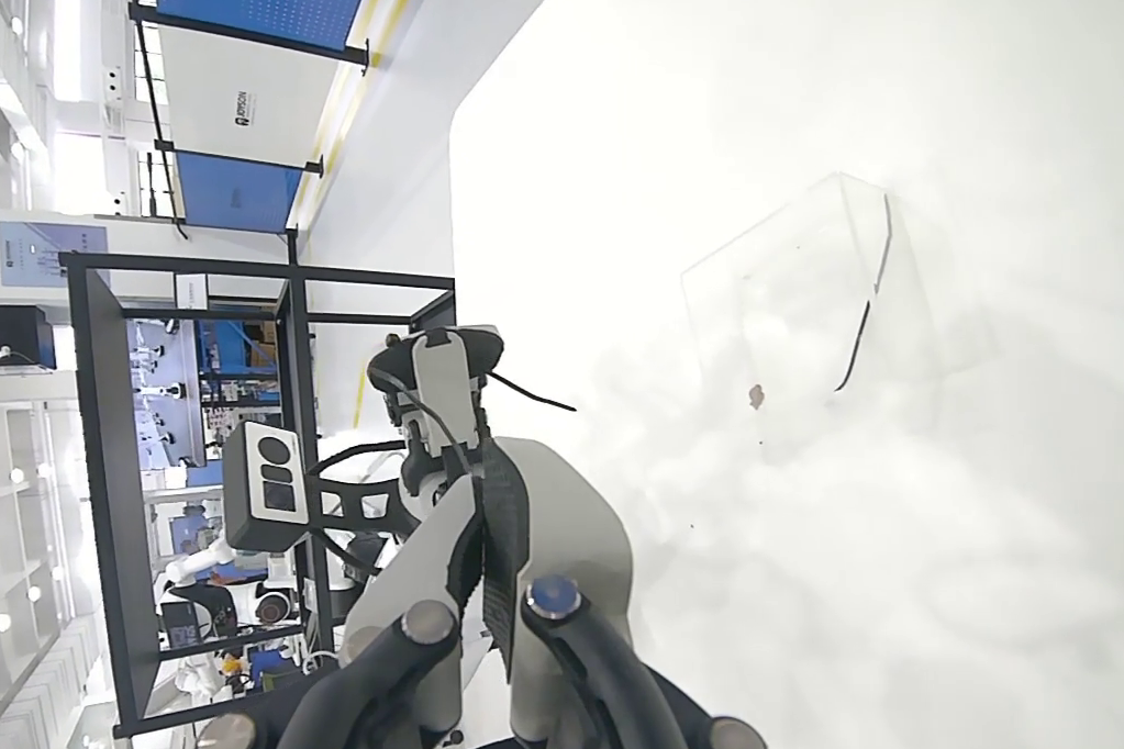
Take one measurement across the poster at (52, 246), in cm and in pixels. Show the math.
Real size ≈ 43.0 cm
Opposite edges: (52, 223), (52, 286)
Size in pixels = 286 - 223 = 63 px
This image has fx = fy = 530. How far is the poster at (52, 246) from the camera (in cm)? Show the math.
Depth = focal length · real size / size in pixels = 530 · 43.0 / 63 = 361.7 cm
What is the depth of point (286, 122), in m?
3.259
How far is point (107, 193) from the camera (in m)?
4.305
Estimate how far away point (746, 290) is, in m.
0.308
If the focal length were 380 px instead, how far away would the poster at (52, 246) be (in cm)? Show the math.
Depth = focal length · real size / size in pixels = 380 · 43.0 / 63 = 259.4 cm
